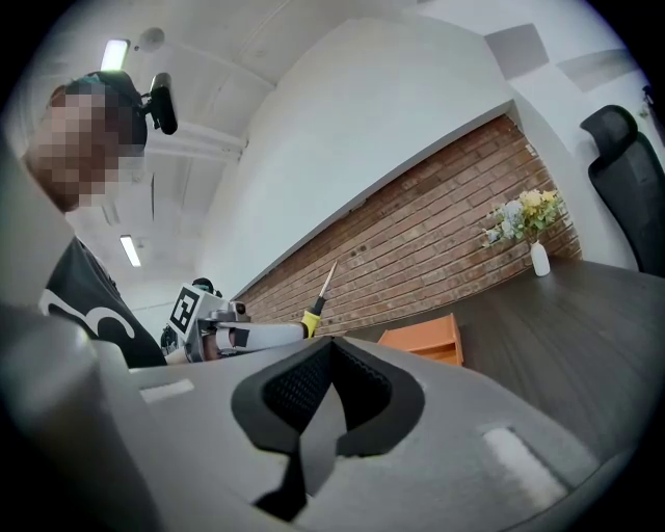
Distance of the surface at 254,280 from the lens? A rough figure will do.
It's about 143 centimetres away.
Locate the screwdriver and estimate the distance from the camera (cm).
314,315, 17 centimetres
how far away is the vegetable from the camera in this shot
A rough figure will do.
The camera can't see the vegetable from here.
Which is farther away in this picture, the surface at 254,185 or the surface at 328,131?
I'd go with the surface at 254,185.
